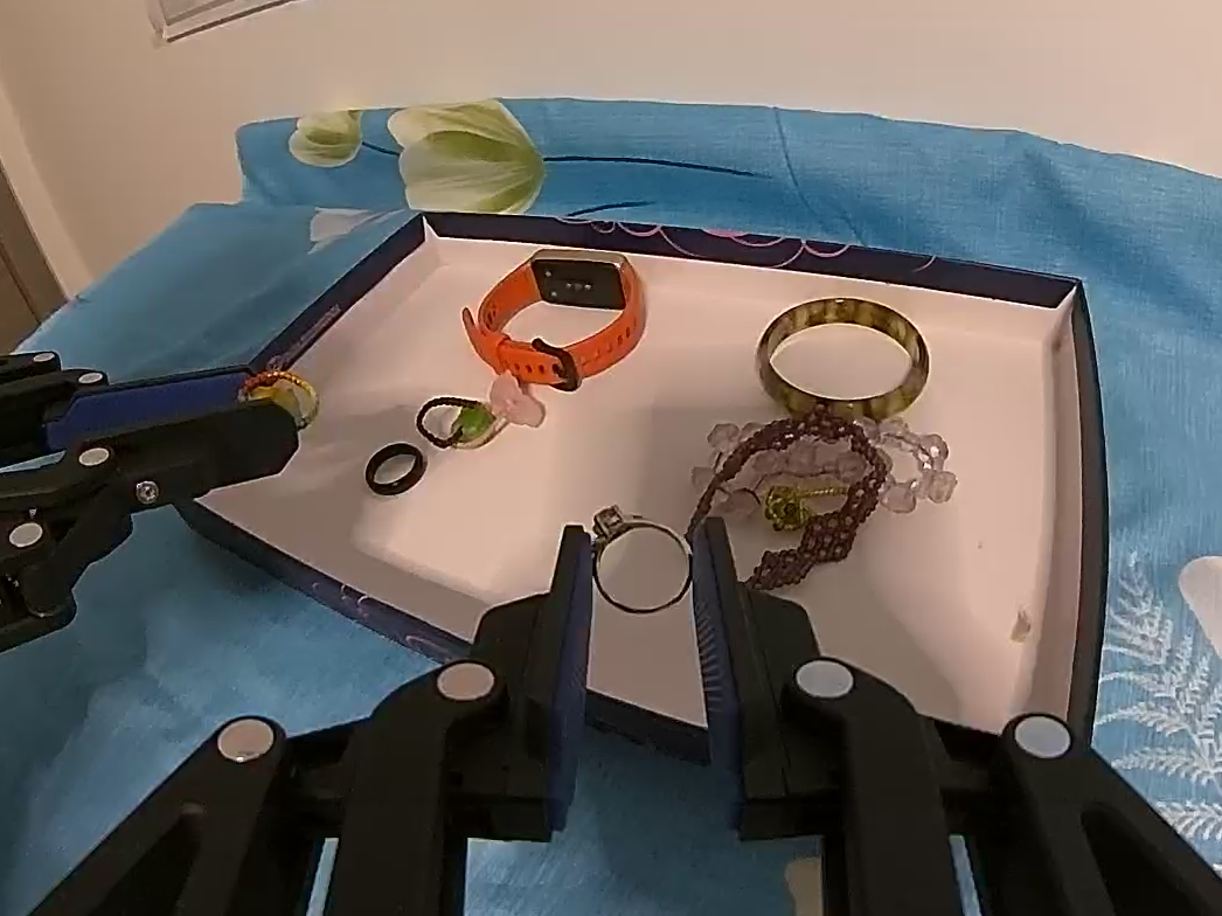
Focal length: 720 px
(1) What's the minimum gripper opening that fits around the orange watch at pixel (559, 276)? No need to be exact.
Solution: Best guess: 3 in.
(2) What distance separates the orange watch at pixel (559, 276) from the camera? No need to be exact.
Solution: 12 in.
